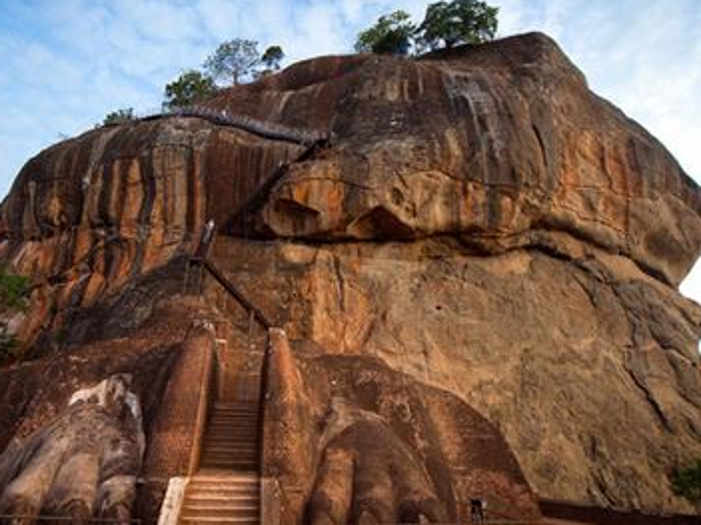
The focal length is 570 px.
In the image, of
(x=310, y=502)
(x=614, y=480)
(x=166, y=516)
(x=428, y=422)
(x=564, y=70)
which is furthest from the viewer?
(x=564, y=70)

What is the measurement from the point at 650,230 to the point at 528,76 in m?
9.32

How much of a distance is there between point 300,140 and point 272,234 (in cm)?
523

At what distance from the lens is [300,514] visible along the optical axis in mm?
9113

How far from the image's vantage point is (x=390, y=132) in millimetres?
24865

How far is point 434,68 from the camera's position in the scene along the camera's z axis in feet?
91.7

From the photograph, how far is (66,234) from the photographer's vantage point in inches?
1038

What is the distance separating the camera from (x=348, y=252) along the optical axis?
2497 centimetres

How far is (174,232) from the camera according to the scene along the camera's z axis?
25155 millimetres

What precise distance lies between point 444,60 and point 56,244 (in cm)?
2347

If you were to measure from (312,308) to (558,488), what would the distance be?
1063 centimetres

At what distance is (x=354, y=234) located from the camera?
81.2ft

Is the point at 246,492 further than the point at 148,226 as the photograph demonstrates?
No

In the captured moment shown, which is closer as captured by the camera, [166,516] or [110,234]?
[166,516]

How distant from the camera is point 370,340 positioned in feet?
77.1

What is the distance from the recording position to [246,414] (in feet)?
38.1

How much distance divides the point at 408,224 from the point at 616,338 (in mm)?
10037

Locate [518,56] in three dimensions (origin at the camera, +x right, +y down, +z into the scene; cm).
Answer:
(860, -1075, 3011)

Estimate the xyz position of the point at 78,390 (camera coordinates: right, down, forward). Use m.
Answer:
(-5.58, 2.61, 11.31)

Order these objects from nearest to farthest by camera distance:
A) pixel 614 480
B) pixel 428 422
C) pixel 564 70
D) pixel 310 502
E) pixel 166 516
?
1. pixel 166 516
2. pixel 310 502
3. pixel 428 422
4. pixel 614 480
5. pixel 564 70

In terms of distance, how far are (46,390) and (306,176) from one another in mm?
14001

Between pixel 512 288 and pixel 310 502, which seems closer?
pixel 310 502

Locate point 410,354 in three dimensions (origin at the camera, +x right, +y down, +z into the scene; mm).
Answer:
(2285, 3593, 23352)
